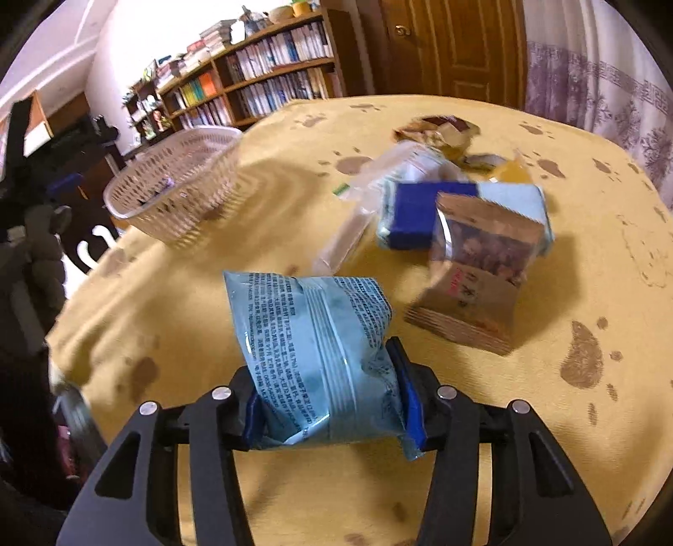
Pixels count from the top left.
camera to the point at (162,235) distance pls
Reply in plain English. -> The depth is 0.221 m.
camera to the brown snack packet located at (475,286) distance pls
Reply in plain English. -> The depth is 0.119 m.
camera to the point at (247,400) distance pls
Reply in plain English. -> The depth is 0.073 m.
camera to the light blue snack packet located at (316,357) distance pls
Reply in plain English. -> The depth is 0.082 m.
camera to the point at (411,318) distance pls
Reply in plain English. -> The depth is 0.146 m.
